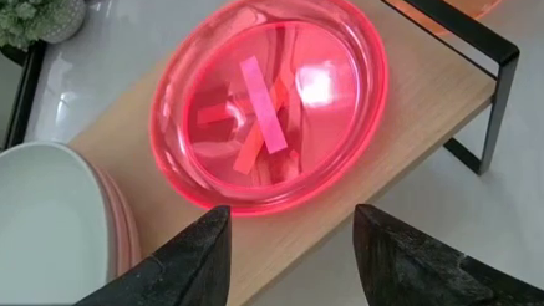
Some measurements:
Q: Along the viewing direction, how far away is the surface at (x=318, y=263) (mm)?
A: 363 mm
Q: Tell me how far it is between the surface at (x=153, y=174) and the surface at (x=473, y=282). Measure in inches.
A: 9.6 in
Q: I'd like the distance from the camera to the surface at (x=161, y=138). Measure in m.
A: 0.272 m
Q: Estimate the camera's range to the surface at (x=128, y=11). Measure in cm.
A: 60.1 cm
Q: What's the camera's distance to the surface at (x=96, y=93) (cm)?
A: 55.9 cm
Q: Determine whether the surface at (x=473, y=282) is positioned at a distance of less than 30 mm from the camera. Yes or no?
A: no
